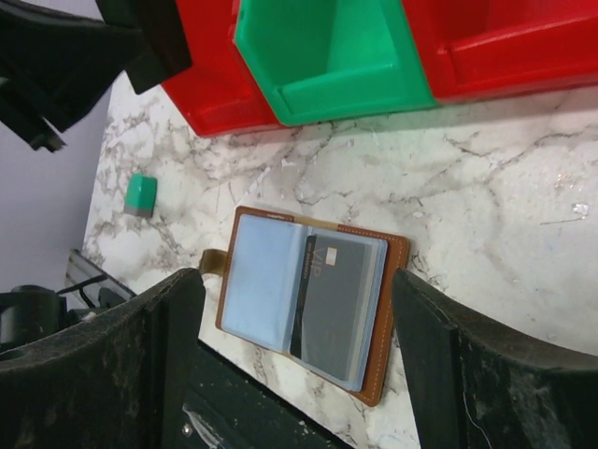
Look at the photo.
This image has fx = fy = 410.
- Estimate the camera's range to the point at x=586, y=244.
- 0.176m
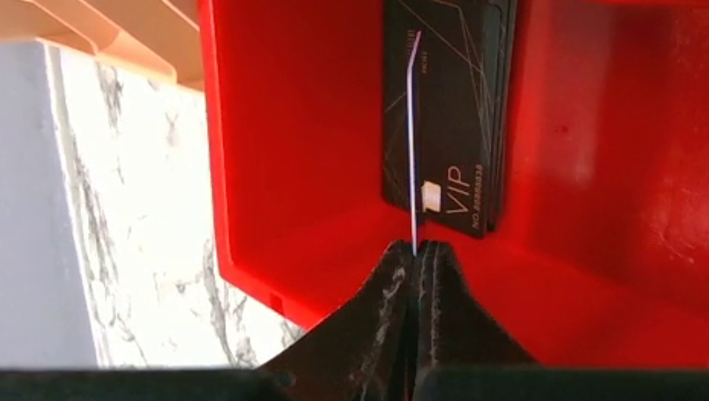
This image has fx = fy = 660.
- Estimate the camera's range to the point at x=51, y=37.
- 0.412m
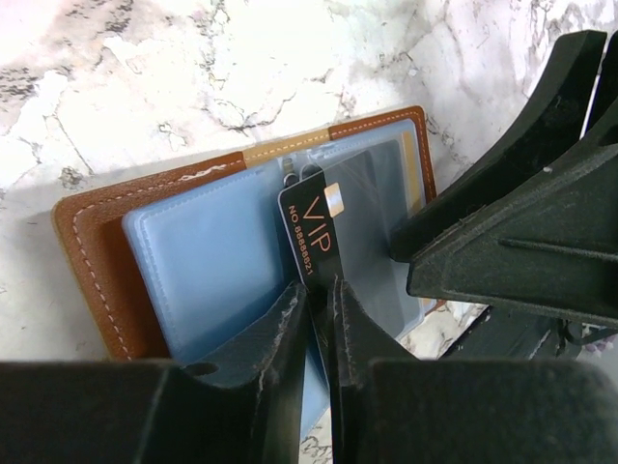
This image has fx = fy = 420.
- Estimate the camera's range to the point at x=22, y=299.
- 0.108m
